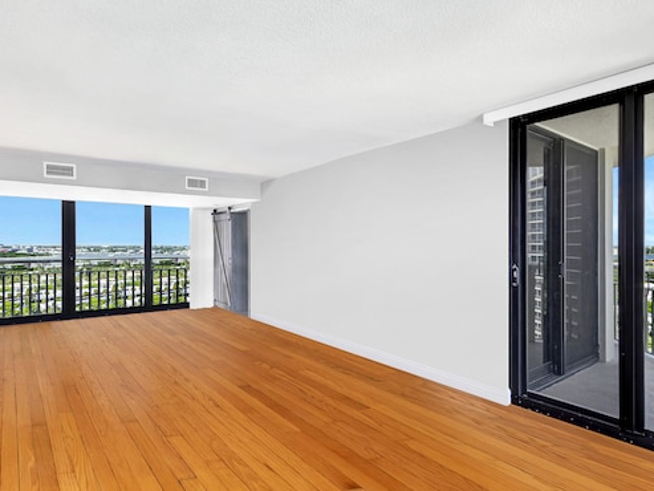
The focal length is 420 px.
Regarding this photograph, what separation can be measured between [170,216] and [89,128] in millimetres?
4523

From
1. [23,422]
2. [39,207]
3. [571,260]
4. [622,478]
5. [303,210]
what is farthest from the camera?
[39,207]

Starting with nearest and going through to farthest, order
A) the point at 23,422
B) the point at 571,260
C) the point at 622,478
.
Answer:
the point at 622,478, the point at 23,422, the point at 571,260

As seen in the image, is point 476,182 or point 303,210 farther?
point 303,210

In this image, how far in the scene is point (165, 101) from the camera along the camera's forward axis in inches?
109

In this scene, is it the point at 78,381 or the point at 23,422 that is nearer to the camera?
the point at 23,422

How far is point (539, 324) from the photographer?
3271 millimetres

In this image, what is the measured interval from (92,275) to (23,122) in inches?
169

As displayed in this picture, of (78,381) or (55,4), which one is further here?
(78,381)

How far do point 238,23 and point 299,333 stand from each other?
4101mm

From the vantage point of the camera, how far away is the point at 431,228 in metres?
3.60

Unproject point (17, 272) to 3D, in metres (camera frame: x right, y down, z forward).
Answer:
(-4.83, 0.43, 6.32)

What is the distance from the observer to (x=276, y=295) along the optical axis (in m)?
5.81

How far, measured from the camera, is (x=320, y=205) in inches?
198

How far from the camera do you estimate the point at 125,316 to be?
624 cm

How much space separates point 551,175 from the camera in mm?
3221

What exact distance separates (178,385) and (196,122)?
210 cm

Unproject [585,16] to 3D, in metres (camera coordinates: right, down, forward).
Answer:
(1.08, -0.96, 1.77)

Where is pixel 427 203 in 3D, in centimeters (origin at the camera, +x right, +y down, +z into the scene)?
(87, -36, 364)

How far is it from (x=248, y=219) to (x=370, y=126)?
3539 millimetres

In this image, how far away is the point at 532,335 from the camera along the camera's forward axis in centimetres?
322

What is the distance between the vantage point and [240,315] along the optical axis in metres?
6.67

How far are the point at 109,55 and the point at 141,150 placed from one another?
2.26 m
